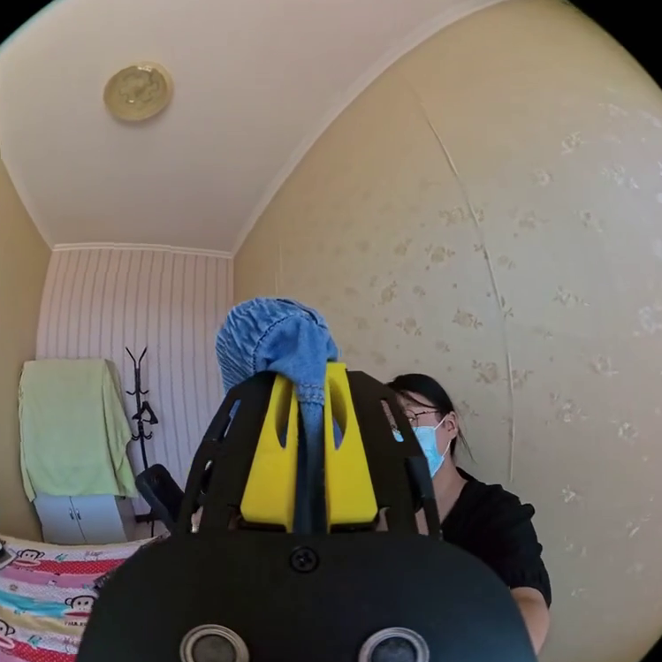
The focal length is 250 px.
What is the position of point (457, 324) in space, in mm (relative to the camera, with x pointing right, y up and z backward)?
(405, 29, -746)

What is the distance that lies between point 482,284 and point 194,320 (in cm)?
236.2

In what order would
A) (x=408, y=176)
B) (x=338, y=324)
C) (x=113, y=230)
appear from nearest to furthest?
1. (x=408, y=176)
2. (x=338, y=324)
3. (x=113, y=230)

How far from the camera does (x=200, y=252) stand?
7.960ft

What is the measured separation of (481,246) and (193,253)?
2.627m

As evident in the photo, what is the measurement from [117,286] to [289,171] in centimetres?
185.1

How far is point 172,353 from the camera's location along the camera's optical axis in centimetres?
202.1

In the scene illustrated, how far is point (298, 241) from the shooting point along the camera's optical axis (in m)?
1.546

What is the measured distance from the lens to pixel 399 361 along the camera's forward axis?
0.920 m

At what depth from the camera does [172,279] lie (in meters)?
2.179

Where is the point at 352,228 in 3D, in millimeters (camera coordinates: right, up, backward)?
(104, 495, -1157)

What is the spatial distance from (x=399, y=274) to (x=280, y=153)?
1.317 m

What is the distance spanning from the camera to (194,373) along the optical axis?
2.114m

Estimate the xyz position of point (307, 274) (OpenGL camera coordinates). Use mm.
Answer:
(-137, 334, -1447)

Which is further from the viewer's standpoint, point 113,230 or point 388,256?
point 113,230

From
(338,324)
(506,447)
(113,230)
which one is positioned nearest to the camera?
(506,447)

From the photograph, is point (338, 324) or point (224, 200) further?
point (224, 200)

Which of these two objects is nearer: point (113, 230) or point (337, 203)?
point (337, 203)

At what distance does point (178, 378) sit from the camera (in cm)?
201.3

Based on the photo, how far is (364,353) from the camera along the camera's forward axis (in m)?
1.068

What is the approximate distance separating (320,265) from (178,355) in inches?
64.53

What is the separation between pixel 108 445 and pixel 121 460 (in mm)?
188

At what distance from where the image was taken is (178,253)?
7.453ft
